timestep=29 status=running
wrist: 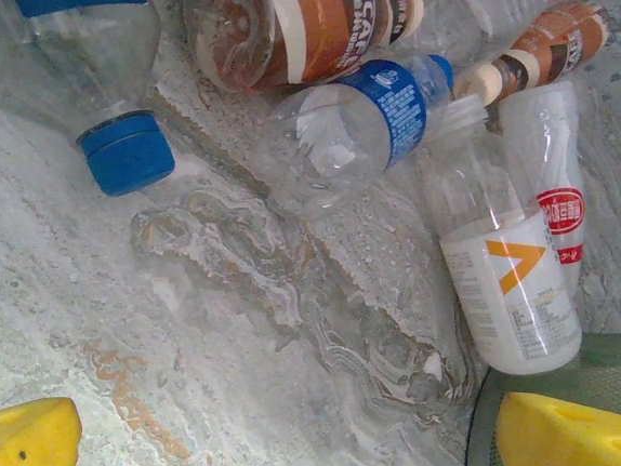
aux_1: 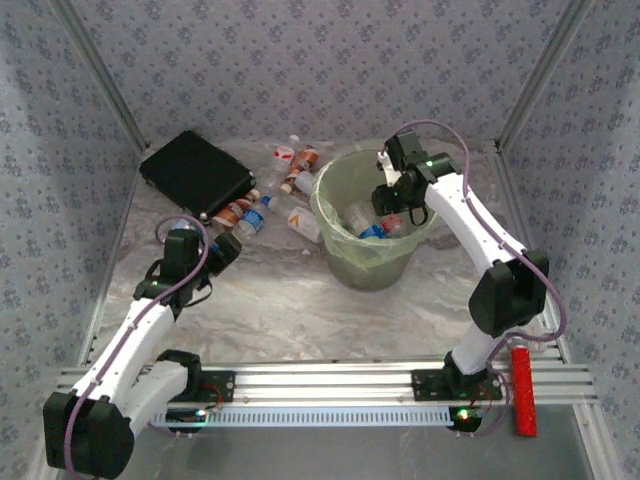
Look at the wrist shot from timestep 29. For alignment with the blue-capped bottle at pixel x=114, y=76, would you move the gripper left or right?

left

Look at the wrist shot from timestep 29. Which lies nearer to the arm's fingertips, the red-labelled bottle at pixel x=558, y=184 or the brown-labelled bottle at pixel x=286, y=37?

brown-labelled bottle

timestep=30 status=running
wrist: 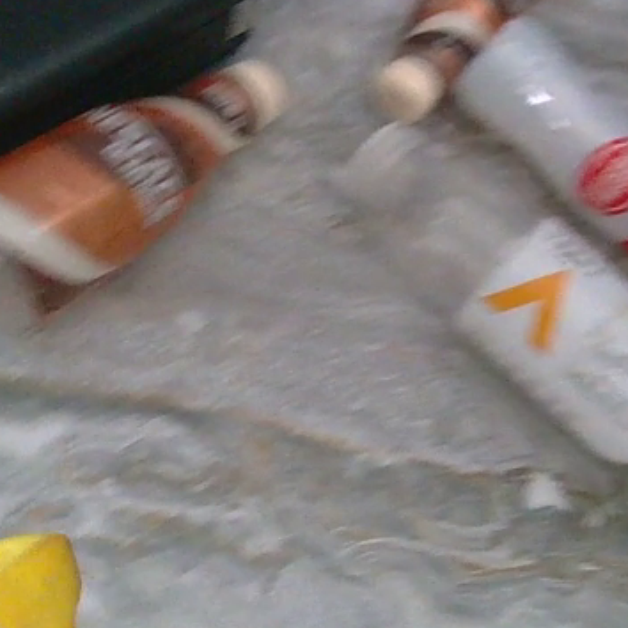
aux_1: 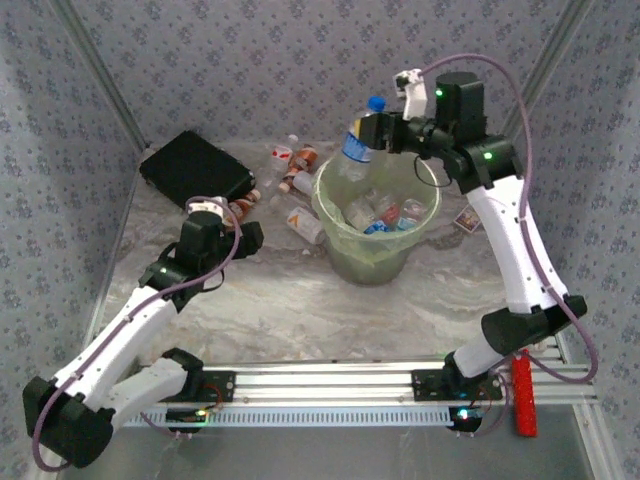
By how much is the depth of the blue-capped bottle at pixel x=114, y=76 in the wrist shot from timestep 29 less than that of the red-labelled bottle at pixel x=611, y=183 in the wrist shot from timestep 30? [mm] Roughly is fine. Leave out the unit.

218

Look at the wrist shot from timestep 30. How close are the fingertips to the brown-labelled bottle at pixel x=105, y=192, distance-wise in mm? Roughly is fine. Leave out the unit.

206

